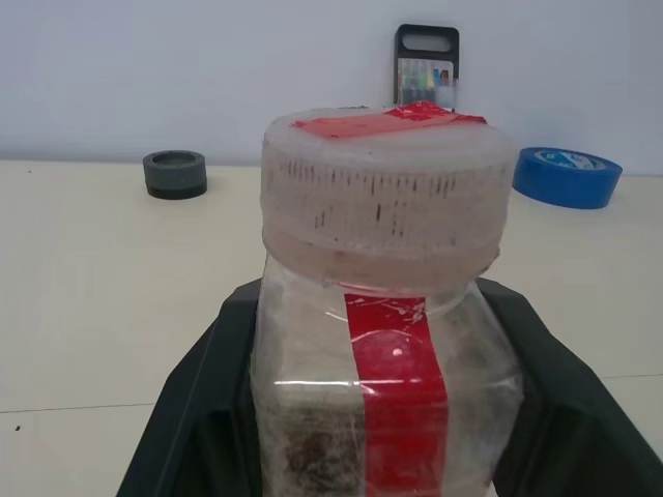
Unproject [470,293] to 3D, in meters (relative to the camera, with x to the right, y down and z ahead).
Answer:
(0.024, 0.007, 0.070)

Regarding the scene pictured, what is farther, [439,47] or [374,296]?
[439,47]

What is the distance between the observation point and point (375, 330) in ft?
0.206

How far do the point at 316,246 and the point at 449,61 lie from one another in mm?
515

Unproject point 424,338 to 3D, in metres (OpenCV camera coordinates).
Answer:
(0.014, 0.013, 0.063)

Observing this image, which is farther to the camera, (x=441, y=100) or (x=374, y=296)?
(x=441, y=100)

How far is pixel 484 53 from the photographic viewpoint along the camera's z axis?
0.506m

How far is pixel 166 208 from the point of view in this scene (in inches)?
15.71

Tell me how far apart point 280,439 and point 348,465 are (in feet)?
0.038

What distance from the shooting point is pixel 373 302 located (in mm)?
64

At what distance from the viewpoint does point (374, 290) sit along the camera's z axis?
0.063 meters

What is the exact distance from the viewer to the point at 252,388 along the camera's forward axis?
0.061 m

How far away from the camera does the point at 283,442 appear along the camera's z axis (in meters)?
0.062

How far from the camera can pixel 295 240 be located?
61 millimetres

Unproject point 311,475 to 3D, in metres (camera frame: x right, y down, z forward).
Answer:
(-0.003, 0.035, 0.064)

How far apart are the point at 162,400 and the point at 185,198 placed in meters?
0.390

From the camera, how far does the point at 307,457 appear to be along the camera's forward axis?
0.204ft

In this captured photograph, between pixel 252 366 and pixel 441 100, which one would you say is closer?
pixel 252 366

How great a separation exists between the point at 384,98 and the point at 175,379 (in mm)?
518

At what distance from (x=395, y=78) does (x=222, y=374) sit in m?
0.499

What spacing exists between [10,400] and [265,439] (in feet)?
0.649
